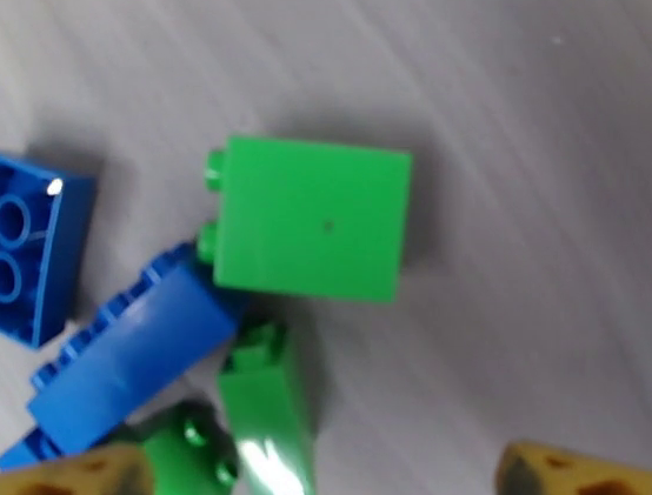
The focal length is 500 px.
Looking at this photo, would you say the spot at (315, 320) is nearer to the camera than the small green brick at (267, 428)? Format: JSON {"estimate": false}
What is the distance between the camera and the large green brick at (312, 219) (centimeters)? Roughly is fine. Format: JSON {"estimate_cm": 10}
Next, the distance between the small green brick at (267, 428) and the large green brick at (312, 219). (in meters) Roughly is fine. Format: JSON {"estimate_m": 0.05}
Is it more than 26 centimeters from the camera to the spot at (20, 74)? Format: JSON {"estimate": false}
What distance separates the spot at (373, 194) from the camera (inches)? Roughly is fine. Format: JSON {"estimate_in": 4}
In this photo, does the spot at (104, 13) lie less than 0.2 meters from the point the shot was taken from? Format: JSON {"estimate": true}
